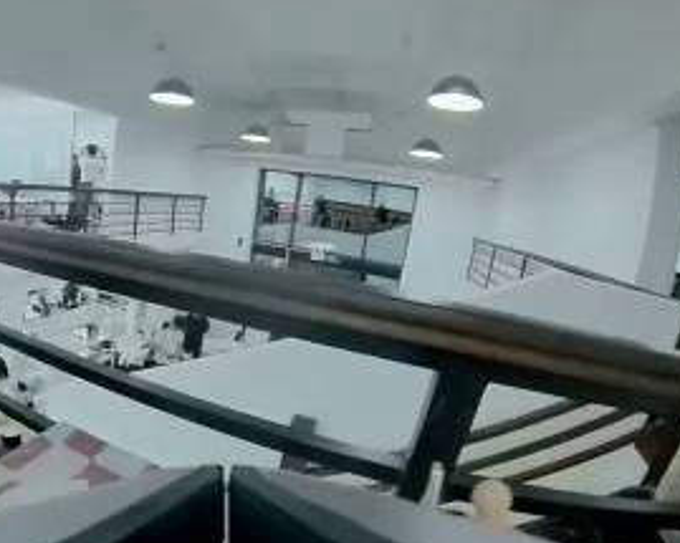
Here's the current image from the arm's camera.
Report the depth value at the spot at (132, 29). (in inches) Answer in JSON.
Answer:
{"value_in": 147.9}
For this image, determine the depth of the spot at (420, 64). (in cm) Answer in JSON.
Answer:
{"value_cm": 463.5}
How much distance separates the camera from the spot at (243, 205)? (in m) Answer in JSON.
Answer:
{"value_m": 6.865}
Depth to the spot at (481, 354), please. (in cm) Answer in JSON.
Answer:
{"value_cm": 43.9}
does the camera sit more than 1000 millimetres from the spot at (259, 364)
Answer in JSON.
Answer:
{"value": true}
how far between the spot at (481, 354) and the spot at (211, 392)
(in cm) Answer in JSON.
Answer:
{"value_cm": 199.6}
